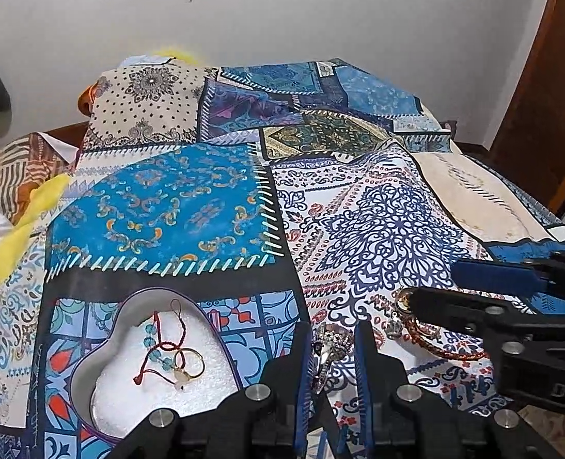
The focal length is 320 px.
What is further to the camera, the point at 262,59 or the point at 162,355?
the point at 262,59

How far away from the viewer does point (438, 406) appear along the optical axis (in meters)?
0.06

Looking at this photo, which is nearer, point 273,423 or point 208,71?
point 273,423

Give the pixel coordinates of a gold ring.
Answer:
[192, 363]

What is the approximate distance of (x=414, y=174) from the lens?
12.39 inches

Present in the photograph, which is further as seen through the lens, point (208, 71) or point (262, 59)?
point (262, 59)

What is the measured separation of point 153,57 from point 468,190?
725 millimetres

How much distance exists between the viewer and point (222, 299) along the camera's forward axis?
0.23m

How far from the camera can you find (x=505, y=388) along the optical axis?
73 millimetres

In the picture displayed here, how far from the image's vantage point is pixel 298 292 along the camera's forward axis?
0.23 meters

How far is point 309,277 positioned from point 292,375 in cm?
15.3

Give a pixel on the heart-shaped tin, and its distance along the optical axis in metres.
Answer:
(92, 368), 0.148 metres

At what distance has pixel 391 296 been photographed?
7.34 inches

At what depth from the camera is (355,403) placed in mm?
132

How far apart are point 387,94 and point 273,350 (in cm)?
72.7

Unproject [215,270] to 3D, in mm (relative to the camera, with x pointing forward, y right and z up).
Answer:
(247, -54, -32)

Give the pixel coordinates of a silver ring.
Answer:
(328, 341)

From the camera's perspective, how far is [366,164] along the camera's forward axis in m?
0.34

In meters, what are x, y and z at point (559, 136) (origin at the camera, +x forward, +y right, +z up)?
(1.232, 1.525, 0.583)

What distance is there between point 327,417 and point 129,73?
653 millimetres
